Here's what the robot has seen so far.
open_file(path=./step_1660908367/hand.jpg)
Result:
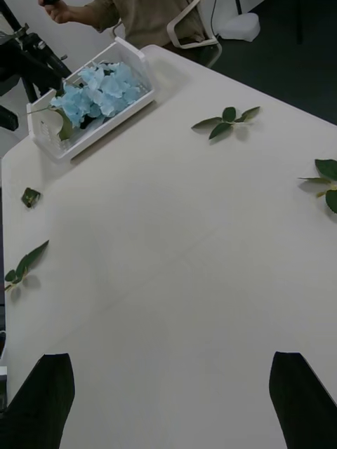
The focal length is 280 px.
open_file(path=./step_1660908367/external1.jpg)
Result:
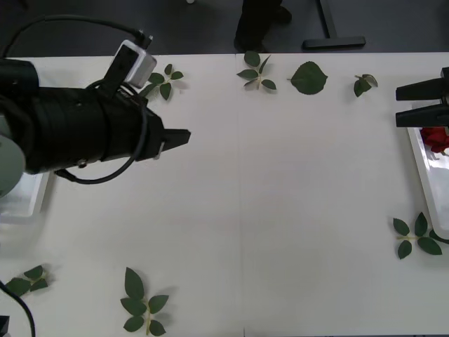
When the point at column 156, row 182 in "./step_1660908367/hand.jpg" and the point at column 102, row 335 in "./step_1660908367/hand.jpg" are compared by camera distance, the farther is the point at column 156, row 182 in "./step_1660908367/hand.jpg".
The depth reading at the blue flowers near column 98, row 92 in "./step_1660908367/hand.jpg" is 73.3cm.
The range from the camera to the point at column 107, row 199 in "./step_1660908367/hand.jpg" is 63.5cm.
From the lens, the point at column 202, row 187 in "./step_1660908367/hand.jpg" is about 52.8cm away.
